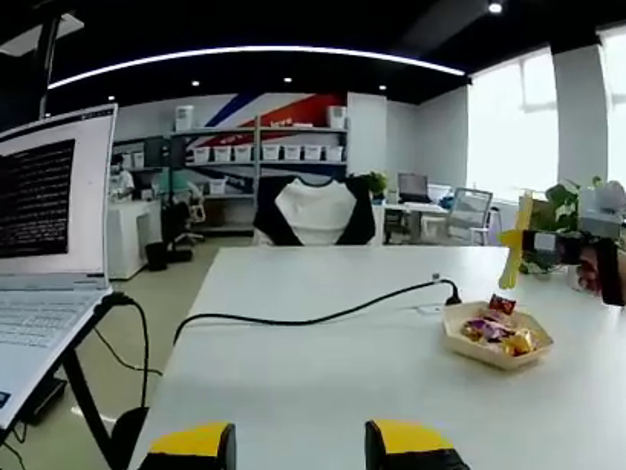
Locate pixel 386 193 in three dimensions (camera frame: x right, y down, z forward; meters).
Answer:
(0.765, -0.443, 3.302)

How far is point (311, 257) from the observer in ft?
3.245

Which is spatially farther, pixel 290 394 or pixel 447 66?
pixel 447 66

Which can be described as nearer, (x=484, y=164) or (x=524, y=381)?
(x=524, y=381)

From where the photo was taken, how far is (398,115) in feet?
16.783

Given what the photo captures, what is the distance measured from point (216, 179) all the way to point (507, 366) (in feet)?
16.223

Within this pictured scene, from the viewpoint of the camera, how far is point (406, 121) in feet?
16.852

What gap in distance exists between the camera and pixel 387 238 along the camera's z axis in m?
4.034

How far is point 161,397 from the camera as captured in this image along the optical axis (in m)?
0.318

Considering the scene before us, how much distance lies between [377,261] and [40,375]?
906mm

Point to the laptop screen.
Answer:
(25, 198)

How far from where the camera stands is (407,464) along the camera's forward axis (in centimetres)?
7.1

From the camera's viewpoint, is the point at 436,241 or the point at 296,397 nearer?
the point at 296,397

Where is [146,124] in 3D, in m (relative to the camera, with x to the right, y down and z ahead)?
(-2.746, -1.942, 4.681)

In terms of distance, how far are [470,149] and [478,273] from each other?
365.8 centimetres

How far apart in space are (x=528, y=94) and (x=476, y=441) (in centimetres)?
369.9

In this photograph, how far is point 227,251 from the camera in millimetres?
1058

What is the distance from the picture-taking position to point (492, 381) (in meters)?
0.357
